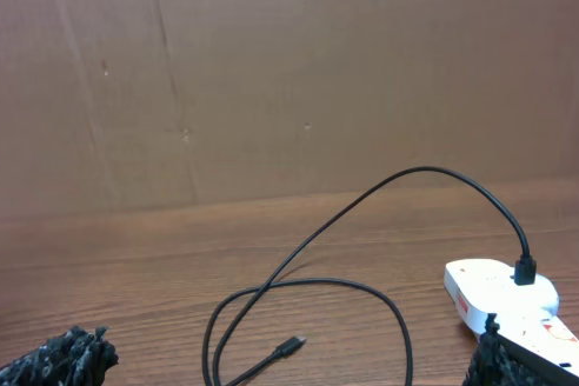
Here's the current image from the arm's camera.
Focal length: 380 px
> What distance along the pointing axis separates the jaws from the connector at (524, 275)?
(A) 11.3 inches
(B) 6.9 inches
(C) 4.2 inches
B
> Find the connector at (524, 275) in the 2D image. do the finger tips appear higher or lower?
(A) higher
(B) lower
B
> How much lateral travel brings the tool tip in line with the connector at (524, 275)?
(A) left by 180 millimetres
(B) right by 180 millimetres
B
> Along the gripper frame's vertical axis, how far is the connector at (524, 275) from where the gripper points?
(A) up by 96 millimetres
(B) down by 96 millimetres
B
